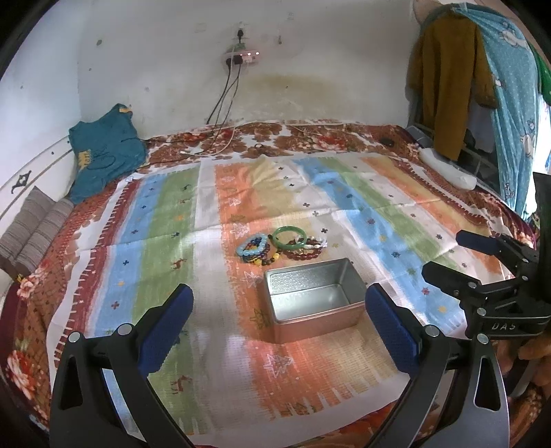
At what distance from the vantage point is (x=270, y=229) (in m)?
0.479

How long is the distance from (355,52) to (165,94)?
42.69 inches

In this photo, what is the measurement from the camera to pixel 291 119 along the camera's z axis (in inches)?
42.47

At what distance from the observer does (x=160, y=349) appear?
0.223 ft

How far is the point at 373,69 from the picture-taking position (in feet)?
3.053

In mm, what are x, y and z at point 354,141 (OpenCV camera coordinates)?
(403, -454, 1012)

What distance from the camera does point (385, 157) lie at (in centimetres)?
93.6

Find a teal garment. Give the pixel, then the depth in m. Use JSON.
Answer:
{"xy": [103, 152], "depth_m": 0.661}

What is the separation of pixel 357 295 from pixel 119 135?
1.138 meters

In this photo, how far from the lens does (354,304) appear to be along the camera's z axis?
25.9 cm

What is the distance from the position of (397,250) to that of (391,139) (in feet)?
3.049

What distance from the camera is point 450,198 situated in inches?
26.69

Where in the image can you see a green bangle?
(290,237)

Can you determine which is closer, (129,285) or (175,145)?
(129,285)

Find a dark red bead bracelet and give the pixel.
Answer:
(300,254)

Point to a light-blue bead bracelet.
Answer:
(252, 247)

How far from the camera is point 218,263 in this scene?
0.389 metres

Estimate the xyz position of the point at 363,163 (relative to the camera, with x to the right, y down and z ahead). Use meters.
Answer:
(0.374, -0.281, 0.853)

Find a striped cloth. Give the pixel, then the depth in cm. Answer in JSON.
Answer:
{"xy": [165, 241], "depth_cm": 41.8}

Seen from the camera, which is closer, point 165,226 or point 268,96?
point 165,226

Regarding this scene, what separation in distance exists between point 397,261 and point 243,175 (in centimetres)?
52.7

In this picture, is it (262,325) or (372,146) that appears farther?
(372,146)
